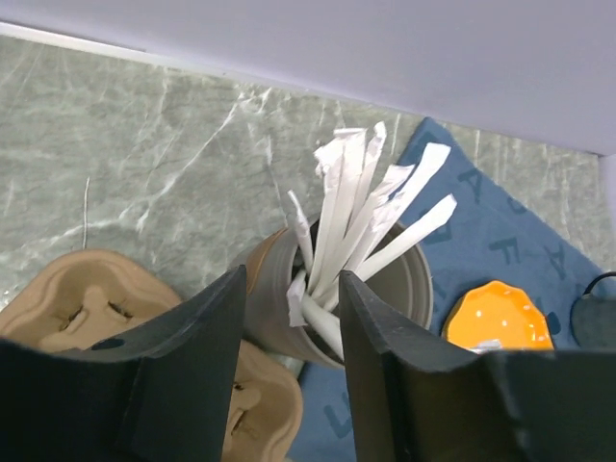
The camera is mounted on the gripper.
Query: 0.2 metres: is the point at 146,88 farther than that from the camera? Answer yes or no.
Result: Yes
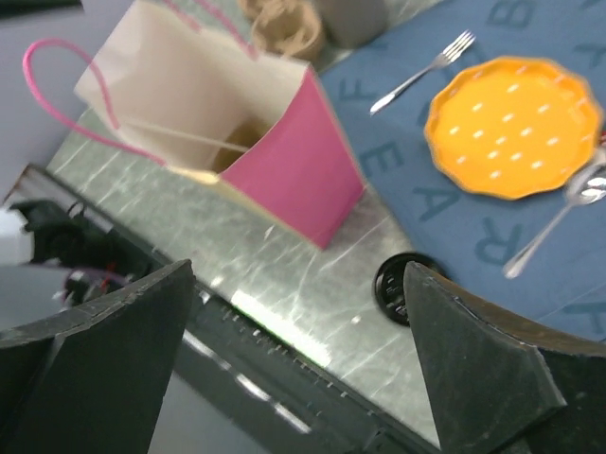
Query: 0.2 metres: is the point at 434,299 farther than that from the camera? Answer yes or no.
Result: No
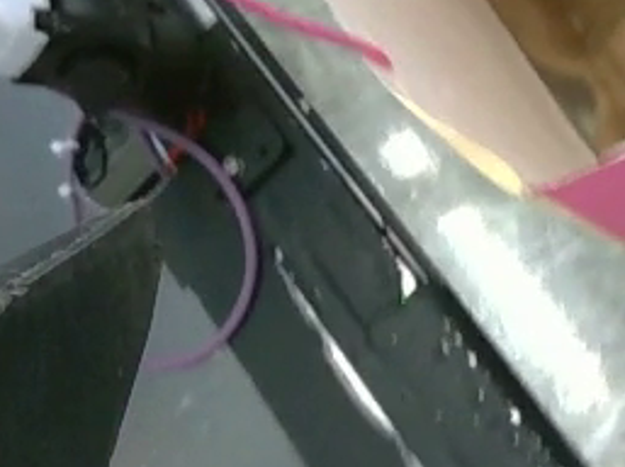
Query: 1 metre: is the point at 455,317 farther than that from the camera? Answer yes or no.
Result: No
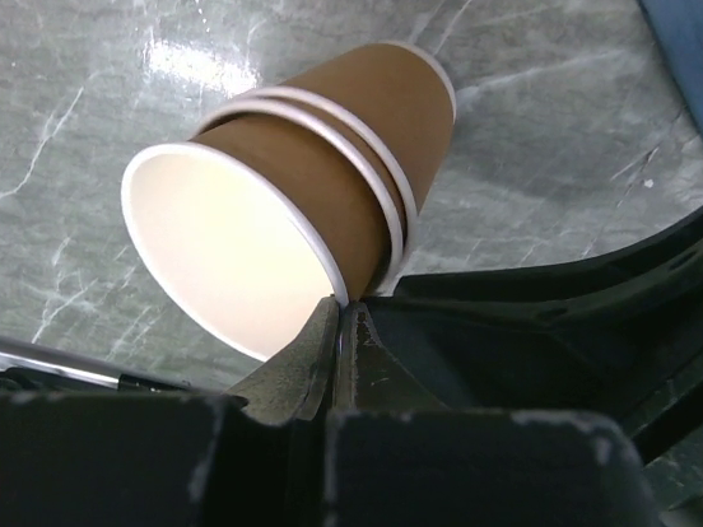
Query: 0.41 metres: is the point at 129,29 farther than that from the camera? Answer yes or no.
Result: No
